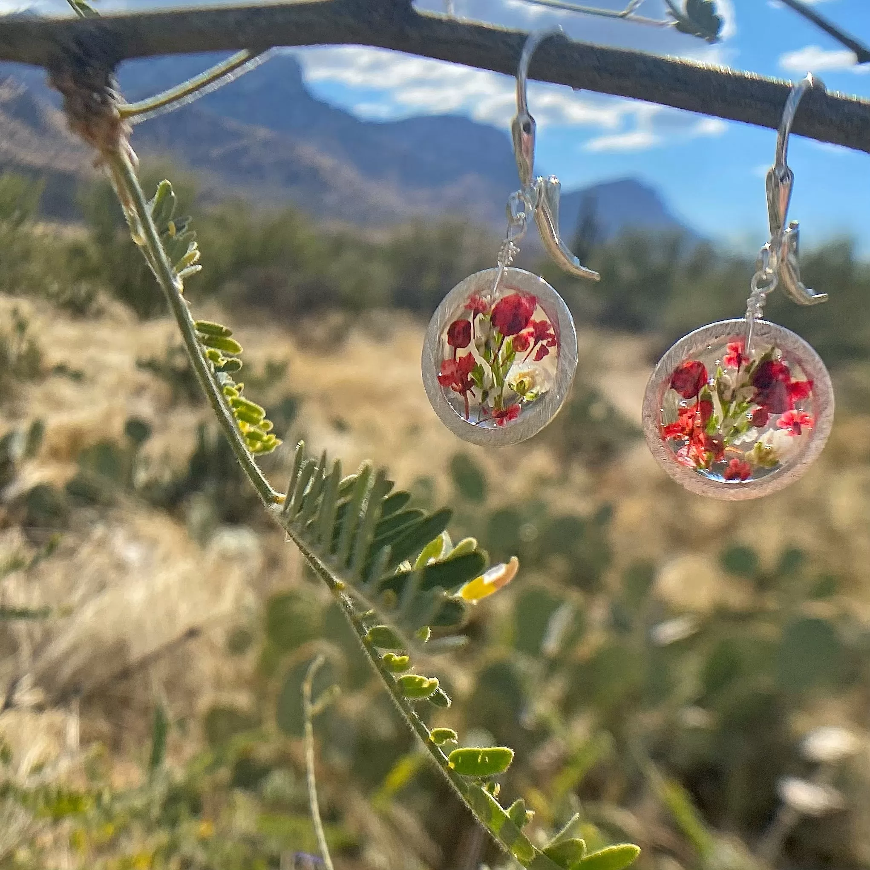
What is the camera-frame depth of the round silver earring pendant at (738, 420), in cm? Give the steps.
Edges: (642, 408), (834, 408)
Actual span parallel to the image plane ≈ 2.3 cm
Apparent span = 834 − 642 = 192 px
Focal length ≈ 750 px
Depth = focal length × actual span / apparent span = 750 × 2.3 / 192 = 9.0 cm
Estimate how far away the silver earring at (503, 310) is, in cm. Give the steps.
Edges: (559, 28), (432, 403)
Actual span parallel to the image plane ≈ 4.7 cm
Apparent span = √((559 − 432)² + (403 − 28)²) = 396 px
Depth = focal length × actual span / apparent span = 750 × 4.7 / 396 = 8.9 cm
